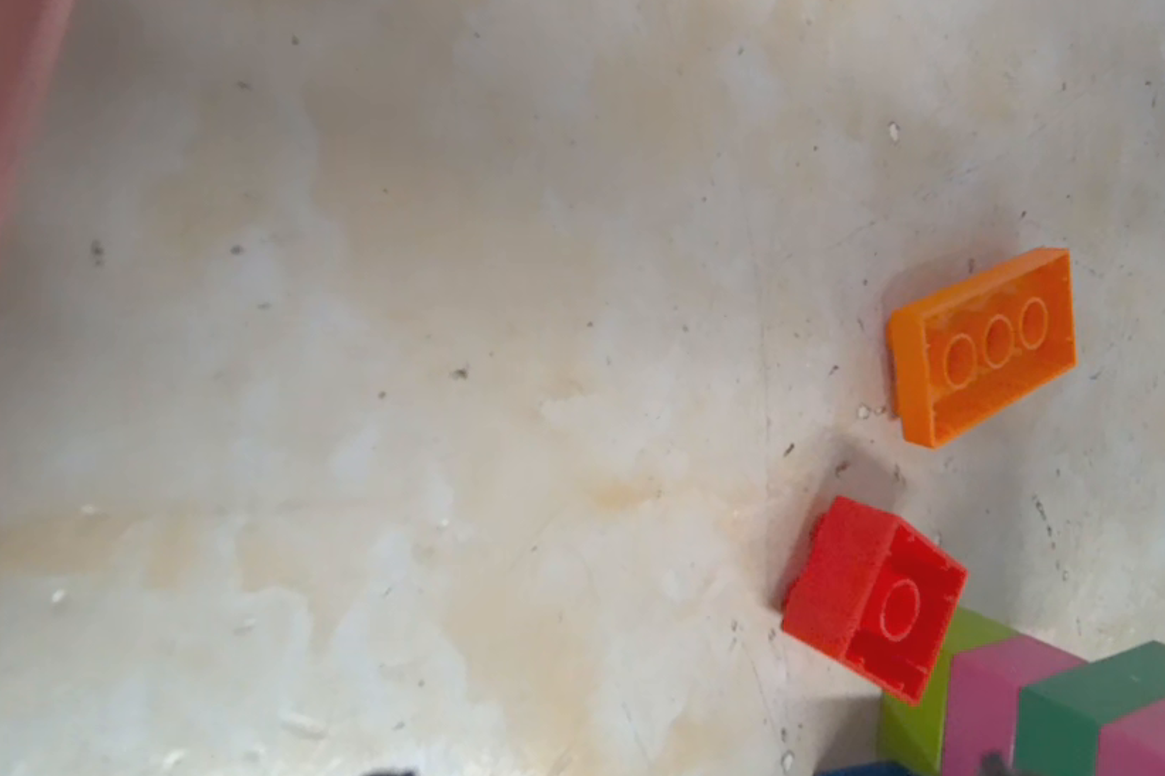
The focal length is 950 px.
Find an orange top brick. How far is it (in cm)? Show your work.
Location: (987, 340)
Opposite edges: (959, 283), (1011, 401)
Size in pixels = sqrt((1011 - 959)^2 + (401 - 283)^2) = 129 px
Real size ≈ 3.4 cm
Distance from the camera = focal length * real size / size in pixels = 950 * 3.4 / 129 = 25.0 cm
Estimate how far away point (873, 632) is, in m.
0.208
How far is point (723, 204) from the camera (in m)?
0.199
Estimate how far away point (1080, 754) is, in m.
0.206
